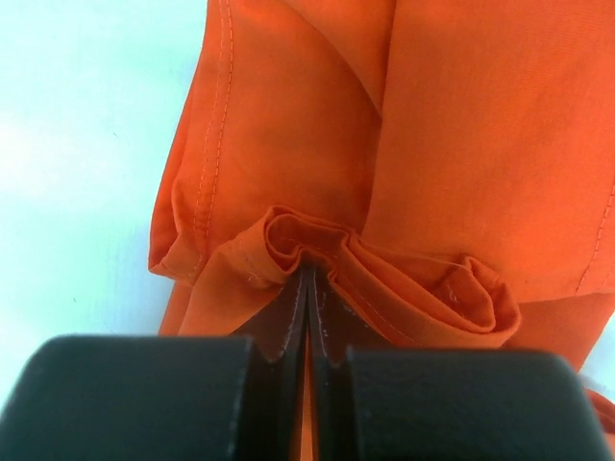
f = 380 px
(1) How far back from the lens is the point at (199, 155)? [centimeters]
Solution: Depth: 15.2 cm.
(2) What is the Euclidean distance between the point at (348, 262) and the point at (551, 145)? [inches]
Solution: It comes to 3.0 in.
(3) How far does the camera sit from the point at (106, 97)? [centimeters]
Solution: 17.3 cm or so.
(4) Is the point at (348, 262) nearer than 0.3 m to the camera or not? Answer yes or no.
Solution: Yes.
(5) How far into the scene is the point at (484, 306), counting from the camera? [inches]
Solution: About 4.9 in.
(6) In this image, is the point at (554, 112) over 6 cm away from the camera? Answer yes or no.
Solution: Yes.
